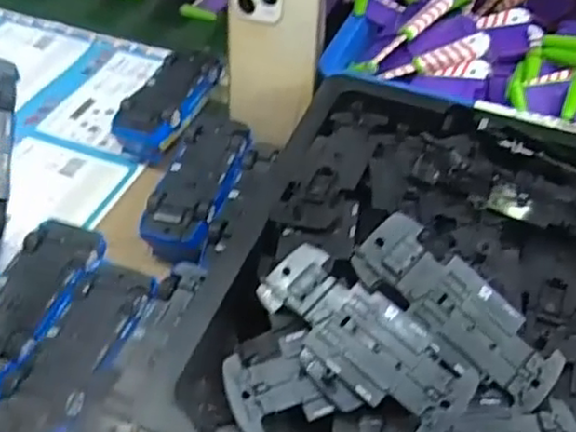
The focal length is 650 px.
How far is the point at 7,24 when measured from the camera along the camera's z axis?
2.498ft

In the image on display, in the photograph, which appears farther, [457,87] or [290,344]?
[457,87]

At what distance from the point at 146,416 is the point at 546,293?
0.24 meters

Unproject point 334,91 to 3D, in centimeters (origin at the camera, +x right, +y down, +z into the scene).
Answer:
(3.8, -9.9, 52.1)

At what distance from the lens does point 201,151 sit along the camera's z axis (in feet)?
1.79

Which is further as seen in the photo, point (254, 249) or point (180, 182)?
point (180, 182)

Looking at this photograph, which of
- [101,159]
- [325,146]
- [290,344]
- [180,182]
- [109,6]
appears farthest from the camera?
[109,6]

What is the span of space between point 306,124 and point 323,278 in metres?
0.17

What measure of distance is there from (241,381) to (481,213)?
0.606 ft

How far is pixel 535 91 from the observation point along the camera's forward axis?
0.54 m

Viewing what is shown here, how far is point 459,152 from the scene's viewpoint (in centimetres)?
45.9

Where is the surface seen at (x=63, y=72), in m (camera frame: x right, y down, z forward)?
(-0.228, -0.147, 0.698)

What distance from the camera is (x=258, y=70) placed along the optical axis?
1.833ft

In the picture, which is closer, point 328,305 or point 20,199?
point 328,305

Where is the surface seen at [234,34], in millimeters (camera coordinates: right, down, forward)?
(-44, -151, 556)

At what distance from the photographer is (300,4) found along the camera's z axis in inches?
20.78

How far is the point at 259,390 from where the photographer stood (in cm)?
33.8

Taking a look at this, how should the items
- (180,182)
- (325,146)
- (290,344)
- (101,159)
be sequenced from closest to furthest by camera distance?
(290,344) → (325,146) → (180,182) → (101,159)

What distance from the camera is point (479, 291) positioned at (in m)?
0.35

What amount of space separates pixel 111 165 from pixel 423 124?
0.29 m

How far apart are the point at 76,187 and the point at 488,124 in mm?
350

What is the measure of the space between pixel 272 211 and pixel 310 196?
2.7 cm

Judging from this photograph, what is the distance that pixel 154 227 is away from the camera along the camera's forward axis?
50.1 cm
